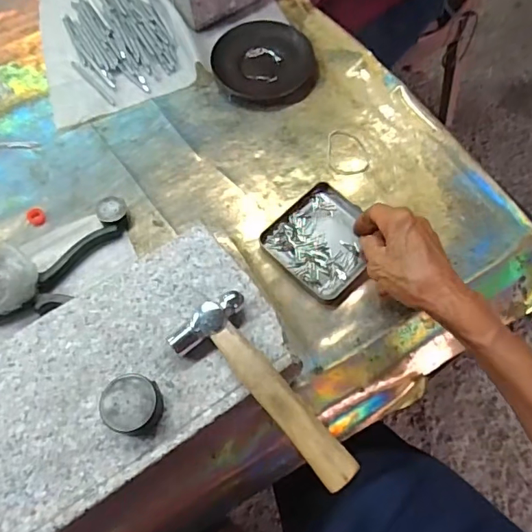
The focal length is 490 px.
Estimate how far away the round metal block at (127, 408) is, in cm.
33.0
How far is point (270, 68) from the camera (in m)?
0.57
